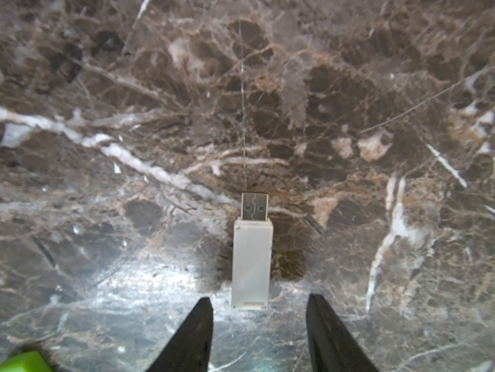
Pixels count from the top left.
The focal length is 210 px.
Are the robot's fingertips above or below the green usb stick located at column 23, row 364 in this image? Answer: The robot's fingertips appear above the green usb stick located at column 23, row 364 in the image.
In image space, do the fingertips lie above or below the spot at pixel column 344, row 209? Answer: The fingertips appear below the spot at pixel column 344, row 209 in the photo.
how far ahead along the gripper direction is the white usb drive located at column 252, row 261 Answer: That'd be 1.0 cm.
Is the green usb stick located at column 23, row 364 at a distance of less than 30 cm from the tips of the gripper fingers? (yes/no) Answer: yes
